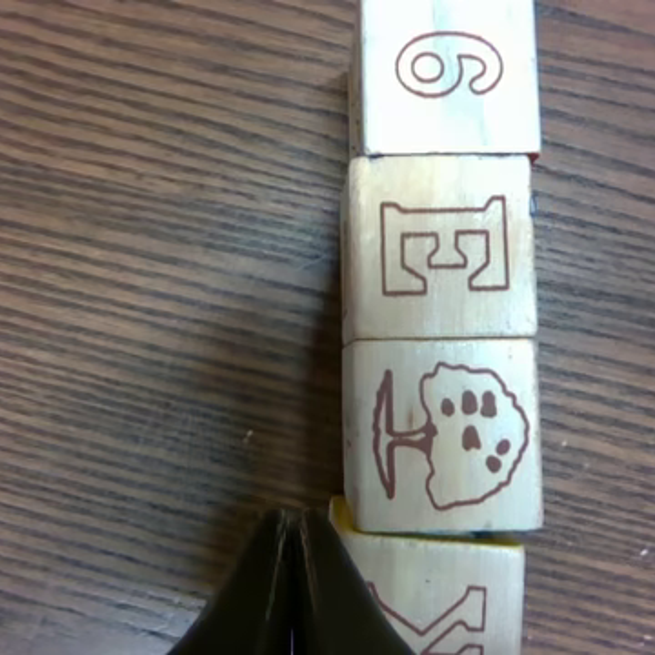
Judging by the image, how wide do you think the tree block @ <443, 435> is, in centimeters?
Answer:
around 3.1 centimeters
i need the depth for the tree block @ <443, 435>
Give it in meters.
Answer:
around 0.093 meters
